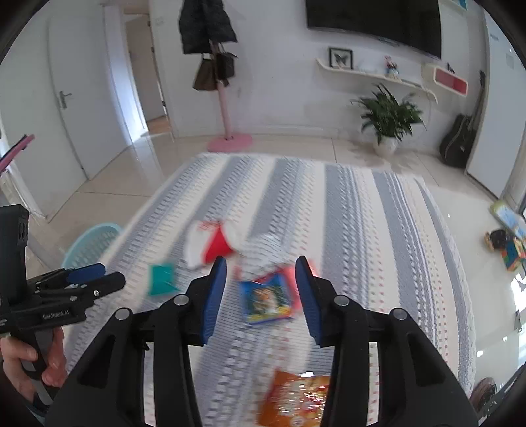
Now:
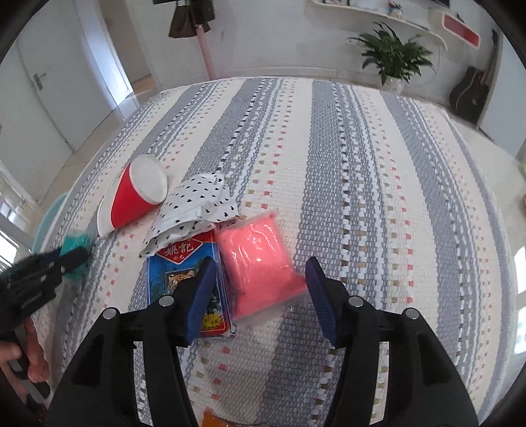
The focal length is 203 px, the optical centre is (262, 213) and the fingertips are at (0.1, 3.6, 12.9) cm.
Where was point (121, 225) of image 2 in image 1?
[208, 261]
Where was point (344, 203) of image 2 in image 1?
[344, 268]
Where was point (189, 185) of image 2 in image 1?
[261, 241]
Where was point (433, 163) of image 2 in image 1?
[405, 235]
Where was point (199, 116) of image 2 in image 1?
[248, 189]
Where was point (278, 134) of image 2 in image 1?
[305, 211]
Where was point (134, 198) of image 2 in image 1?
[223, 246]
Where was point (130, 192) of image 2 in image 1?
[221, 242]
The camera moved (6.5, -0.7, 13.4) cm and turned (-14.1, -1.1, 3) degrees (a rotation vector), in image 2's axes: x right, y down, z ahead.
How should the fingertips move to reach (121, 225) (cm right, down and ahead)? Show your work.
Same point in image 1: (208, 261)
Lens distortion: too large to triangulate
Depth ≈ 16.3 cm
Right of the camera ≈ -13.8 cm
Down from the camera ≈ 1.2 cm
Offset = (right, down, depth) - fingertips = (-13.8, 1.2, 16.3) - (0.1, 3.6, 12.9) = (-13.9, -2.4, 3.4) cm
Between the fingers? no
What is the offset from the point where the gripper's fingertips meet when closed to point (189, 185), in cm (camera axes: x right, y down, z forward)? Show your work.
Same point in image 1: (261, 241)
Lens distortion: small
With the camera's turn undone = (261, 241) rotated by (14.1, 1.1, -3) degrees = (265, 191)
Parallax in x = 265 - 189 = 76 px
Pixels from centre = 265 - 262 = 3 px
Depth = (focal length * move right - pixels from centre * move ahead) / parallax = (203 * 6.5 - 3 * 13.4) / 76 = (1319.5 - 40.2) / 76 = 1279.3 / 76 = 16.8 cm
Right of the camera ≈ -6.3 cm
Down from the camera ≈ -2.4 cm
Offset = (right, down, depth) - fingertips = (-6.3, -2.4, 16.8) - (0.1, 3.6, 12.9) = (-6.4, -6.0, 3.9) cm
Between the fingers? no
